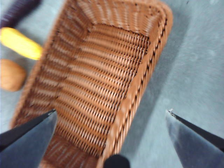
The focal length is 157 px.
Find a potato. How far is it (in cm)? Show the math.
Pixel: (10, 74)
Edge pixels: (13, 91), (13, 61)
Size in pixels = 91 - 61 = 30 px
Actual size ≈ 6.3 cm
Distance from the camera = focal length · actual size / size in pixels = 157 · 6.3 / 30 = 33.0 cm
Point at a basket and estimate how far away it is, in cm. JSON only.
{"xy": [105, 77], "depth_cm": 28.3}
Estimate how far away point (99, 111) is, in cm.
27.5
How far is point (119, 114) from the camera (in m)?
0.201
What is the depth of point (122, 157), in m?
0.081
